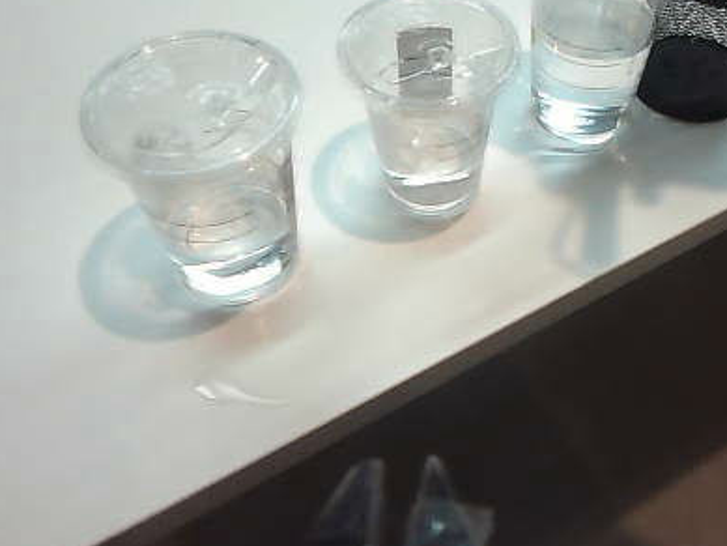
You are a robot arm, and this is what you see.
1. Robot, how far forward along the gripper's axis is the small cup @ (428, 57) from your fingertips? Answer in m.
About 0.356m, forward only.
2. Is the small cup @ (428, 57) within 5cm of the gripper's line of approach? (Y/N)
N.
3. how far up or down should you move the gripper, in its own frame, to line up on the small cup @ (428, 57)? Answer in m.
Shift 0.093m down.
